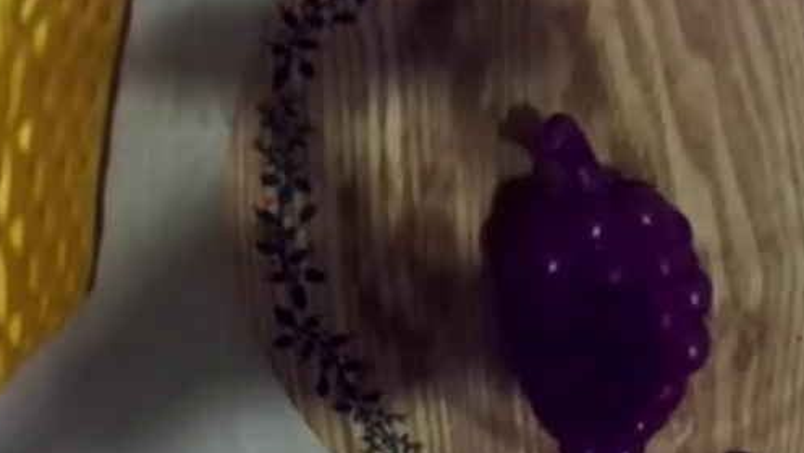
Query: Estimate depth: the grapes. (in m) No need to be exact.
Result: about 0.23 m
Query: Planning a pinch grasp on the grapes: how wide is it, in m? No need to be exact.
Result: about 0.09 m
